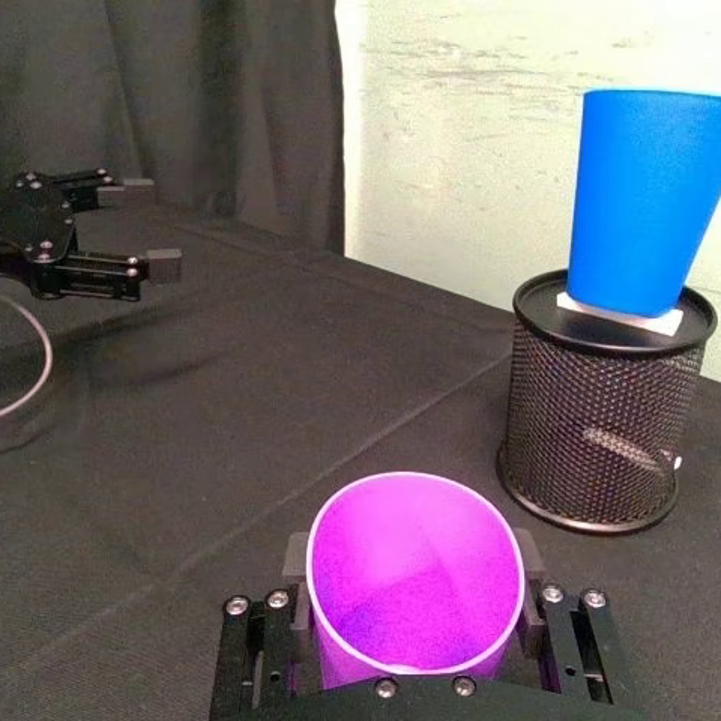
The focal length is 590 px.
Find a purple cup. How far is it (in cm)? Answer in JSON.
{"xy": [415, 564], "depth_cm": 17.0}
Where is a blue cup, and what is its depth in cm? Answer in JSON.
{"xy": [658, 149], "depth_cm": 21.0}
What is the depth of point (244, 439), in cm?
33.9
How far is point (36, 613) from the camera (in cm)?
23.4
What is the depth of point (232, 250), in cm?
64.5
